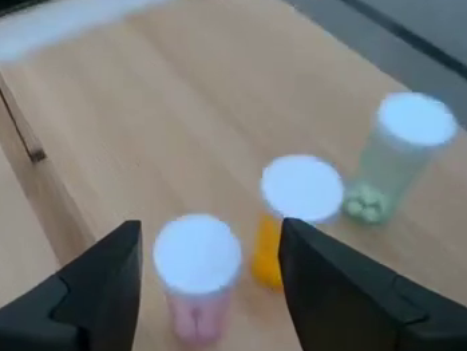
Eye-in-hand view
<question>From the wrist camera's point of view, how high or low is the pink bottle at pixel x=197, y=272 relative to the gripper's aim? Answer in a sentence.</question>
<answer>It's 1.7 cm down.</answer>
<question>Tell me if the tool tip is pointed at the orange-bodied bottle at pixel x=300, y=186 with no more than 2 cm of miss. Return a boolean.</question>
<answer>False</answer>
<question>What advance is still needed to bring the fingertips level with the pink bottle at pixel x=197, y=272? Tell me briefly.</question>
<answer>About 1.0 cm.</answer>
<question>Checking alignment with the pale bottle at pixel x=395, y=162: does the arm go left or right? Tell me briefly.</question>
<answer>Should be right.</answer>
